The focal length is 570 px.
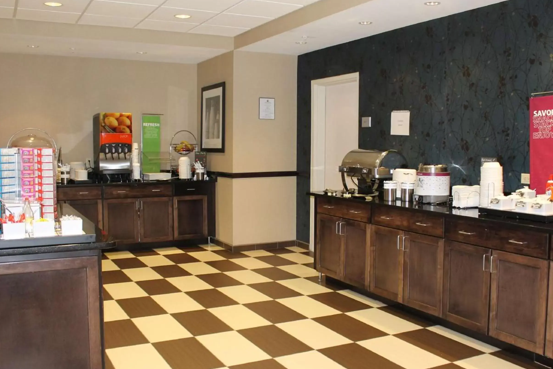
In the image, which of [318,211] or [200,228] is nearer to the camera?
[318,211]

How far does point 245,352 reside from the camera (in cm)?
375

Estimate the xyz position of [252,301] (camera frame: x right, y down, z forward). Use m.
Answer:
(-0.21, 1.01, 4.92)

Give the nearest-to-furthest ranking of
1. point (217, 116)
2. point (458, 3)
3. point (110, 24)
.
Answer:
point (458, 3)
point (110, 24)
point (217, 116)

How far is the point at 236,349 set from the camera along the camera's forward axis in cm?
381

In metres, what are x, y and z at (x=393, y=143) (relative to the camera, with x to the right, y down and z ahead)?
(1.15, -0.40, 5.52)

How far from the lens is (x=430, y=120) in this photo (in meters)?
5.07

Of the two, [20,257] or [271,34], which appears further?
[271,34]

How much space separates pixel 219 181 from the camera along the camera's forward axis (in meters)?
7.34

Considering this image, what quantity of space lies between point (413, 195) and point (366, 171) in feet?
1.87

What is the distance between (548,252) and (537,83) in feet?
4.60

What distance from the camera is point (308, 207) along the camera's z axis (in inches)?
278

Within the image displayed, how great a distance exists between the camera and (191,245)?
7.48 metres

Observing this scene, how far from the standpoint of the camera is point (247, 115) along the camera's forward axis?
6.97m

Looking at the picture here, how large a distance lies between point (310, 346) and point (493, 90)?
2.43 m

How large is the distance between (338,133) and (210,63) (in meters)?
2.14

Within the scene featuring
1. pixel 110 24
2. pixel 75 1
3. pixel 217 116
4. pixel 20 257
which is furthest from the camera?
pixel 217 116

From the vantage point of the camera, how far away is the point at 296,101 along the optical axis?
723 centimetres

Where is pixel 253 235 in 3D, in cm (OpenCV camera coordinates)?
(-28, 64, 713)

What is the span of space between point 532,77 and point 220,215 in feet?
14.1

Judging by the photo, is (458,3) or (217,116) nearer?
(458,3)

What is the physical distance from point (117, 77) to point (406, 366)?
5801 millimetres

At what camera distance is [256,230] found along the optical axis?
7.15 metres
